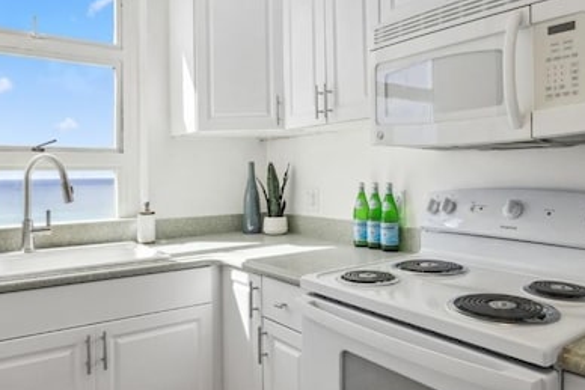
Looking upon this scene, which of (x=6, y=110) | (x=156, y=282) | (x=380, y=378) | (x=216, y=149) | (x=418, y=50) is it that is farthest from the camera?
(x=216, y=149)

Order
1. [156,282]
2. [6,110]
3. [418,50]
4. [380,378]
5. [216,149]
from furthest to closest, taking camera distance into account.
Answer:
[216,149], [6,110], [156,282], [418,50], [380,378]

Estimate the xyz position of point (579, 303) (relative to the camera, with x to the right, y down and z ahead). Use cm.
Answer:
(73, 27, 117)

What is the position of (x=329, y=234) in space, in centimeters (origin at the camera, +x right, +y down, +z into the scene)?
(19, 20, 242)

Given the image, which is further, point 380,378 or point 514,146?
point 514,146

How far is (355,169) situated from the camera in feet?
7.45

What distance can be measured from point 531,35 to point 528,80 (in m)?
0.12

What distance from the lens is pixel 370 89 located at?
5.63 ft

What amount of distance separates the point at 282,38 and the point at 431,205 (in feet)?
3.46

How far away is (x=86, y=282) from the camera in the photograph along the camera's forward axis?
177 centimetres

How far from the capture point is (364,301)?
50.9 inches

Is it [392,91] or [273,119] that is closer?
[392,91]

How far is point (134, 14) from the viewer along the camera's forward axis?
252 cm

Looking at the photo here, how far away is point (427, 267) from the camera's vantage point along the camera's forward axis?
1578mm

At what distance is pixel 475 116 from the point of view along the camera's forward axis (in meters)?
1.35

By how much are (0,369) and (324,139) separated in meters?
1.64

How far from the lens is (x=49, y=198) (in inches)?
90.7

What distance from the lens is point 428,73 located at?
1474mm

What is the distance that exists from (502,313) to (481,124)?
1.81 feet

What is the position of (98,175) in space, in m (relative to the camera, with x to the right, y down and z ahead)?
(-0.99, -0.11, 2.48)

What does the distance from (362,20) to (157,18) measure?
4.22ft

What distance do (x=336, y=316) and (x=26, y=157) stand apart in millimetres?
1735

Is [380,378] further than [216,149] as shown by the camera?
No
